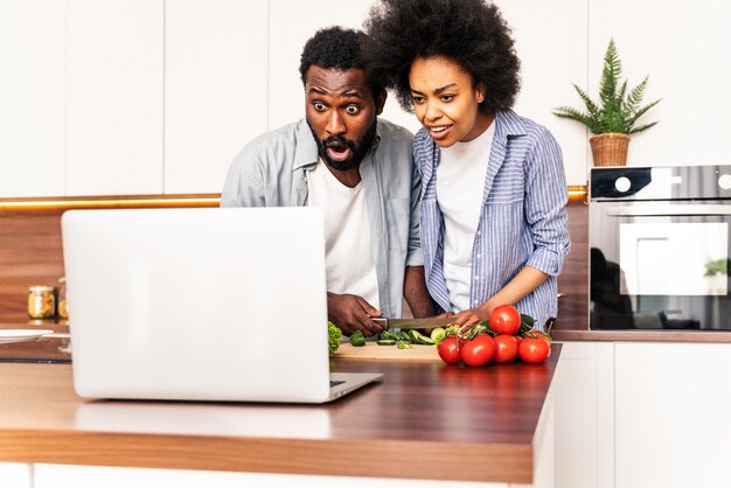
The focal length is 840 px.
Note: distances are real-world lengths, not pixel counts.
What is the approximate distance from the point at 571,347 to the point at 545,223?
96 centimetres

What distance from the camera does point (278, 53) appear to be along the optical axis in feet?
10.6

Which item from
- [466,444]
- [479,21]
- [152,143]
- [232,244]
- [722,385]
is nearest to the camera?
[466,444]

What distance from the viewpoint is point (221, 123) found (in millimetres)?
3244

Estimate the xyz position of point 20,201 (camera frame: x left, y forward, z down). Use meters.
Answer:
(1.43, 3.49, -0.18)

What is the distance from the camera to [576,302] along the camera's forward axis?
3.26 m

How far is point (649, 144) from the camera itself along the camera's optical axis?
115 inches

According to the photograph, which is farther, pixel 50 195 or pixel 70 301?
pixel 50 195

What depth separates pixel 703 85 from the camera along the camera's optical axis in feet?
9.41

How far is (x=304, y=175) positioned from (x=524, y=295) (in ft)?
2.04

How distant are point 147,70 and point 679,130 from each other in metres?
2.00

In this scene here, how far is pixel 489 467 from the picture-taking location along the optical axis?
0.72 metres

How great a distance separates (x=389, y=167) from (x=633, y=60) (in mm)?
1264

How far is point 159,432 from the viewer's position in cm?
80

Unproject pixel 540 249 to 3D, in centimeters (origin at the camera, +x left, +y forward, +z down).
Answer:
(-39, 187, 1)

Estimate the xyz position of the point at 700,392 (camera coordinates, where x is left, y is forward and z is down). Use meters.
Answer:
(-1.04, 2.62, 0.46)

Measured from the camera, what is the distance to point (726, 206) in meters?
2.70

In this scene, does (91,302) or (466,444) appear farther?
(91,302)

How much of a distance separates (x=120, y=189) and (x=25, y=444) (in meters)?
2.60

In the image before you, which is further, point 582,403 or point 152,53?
point 152,53

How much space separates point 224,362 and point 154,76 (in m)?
2.56

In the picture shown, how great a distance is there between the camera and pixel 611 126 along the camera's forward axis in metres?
2.85

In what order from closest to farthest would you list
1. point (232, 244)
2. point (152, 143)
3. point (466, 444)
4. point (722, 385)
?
point (466, 444)
point (232, 244)
point (722, 385)
point (152, 143)
